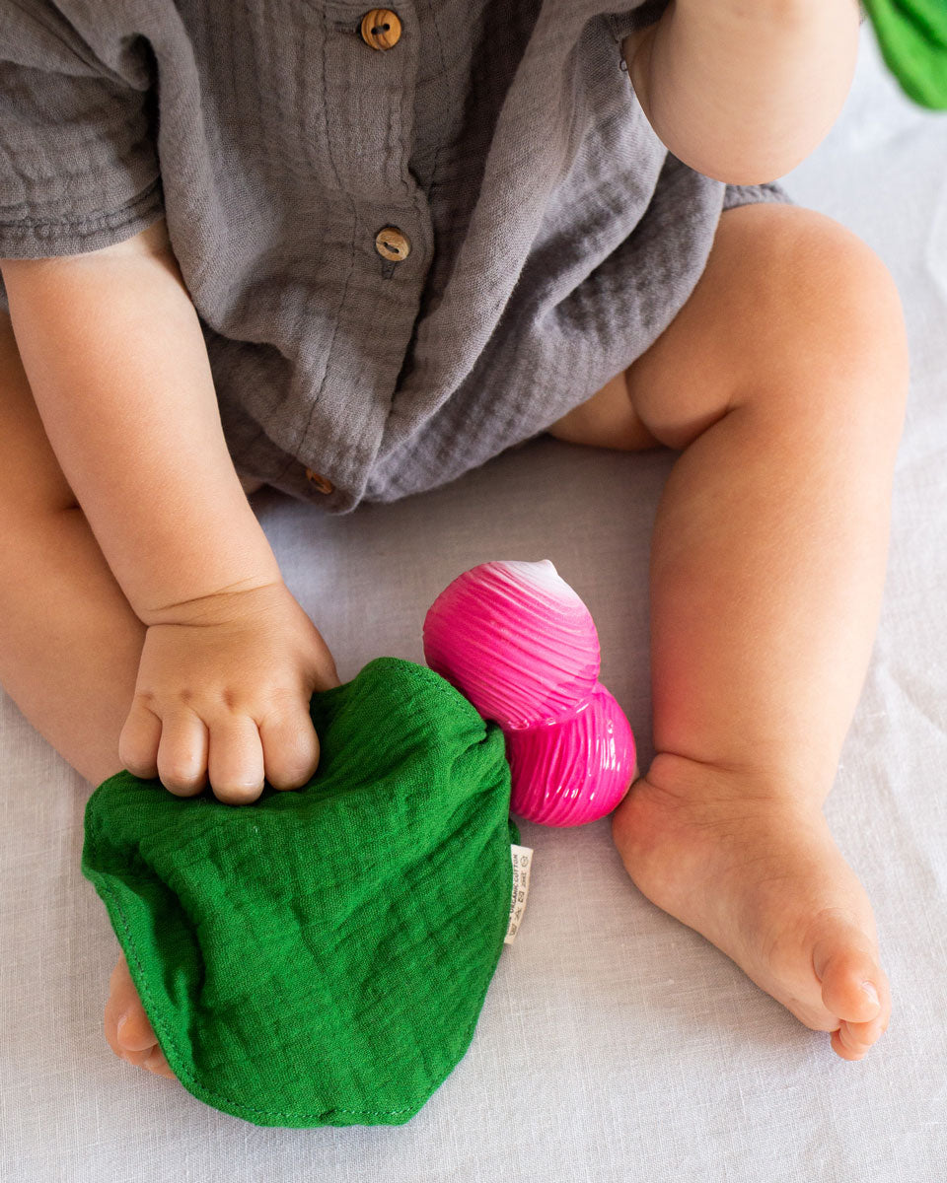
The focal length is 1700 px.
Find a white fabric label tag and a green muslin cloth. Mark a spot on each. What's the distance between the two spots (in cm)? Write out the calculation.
White fabric label tag: at (519, 887), depth ≈ 53.9 cm
Green muslin cloth: at (320, 910), depth ≈ 49.3 cm
Gap across the image ≈ 5.9 cm
Depth gap = 53.9 - 49.3 = 4.6 cm
Straight-line distance = √(gap across the image² + depth gap²) = √(5.9² + 4.6²) = 7.5 cm
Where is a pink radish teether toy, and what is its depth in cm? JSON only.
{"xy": [535, 686], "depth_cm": 52.7}
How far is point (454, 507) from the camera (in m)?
0.654
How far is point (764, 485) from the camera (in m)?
0.577
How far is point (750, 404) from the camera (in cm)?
59.7
